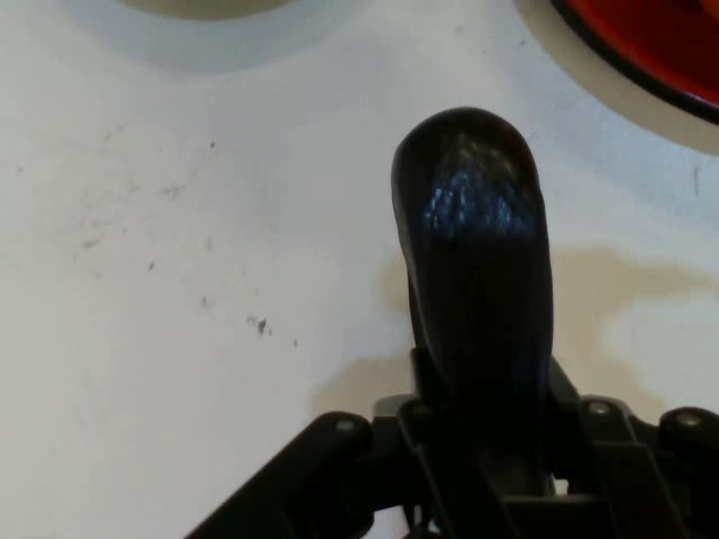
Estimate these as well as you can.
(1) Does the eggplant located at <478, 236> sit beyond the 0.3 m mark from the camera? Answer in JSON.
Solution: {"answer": false}
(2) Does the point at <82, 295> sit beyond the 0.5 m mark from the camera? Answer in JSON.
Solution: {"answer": false}
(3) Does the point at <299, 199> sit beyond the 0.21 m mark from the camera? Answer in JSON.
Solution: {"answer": true}
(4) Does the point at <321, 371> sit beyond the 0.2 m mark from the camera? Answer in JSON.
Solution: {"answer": true}
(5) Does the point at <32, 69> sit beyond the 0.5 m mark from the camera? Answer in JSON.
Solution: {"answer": false}
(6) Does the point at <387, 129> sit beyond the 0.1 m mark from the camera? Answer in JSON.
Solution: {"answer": true}
